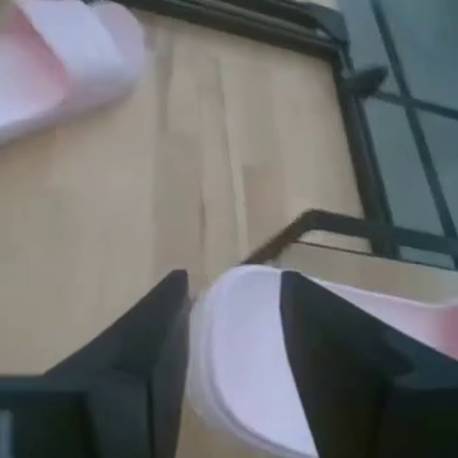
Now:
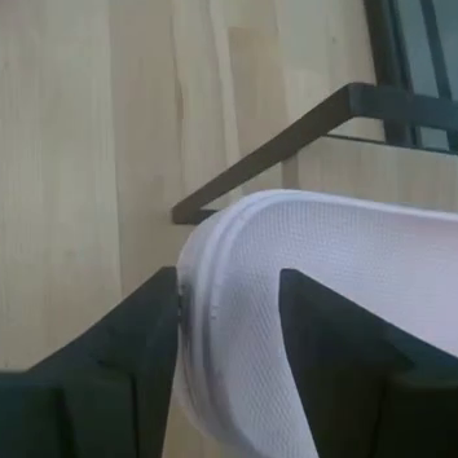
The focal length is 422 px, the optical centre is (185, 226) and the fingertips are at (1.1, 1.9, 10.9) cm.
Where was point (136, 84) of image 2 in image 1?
[170, 204]
